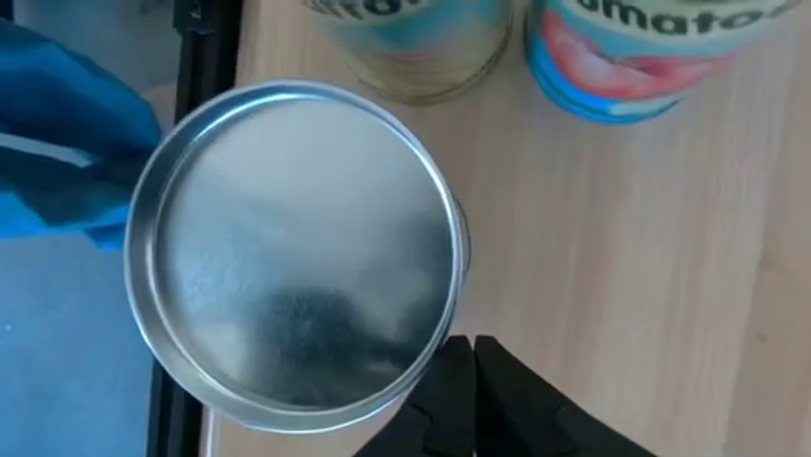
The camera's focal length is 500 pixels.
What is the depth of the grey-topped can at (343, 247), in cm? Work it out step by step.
Real span ≈ 7.2 cm
Edges: (147, 343), (452, 195)
Span in the image = sqrt((452 - 147)^2 + (343 - 195)^2) = 339 px
Distance = focal length * real span / span in the image = 500 * 7.2 / 339 = 10.6 cm
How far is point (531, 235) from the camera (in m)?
0.185
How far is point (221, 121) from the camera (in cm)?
10.4
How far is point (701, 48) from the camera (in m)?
0.104
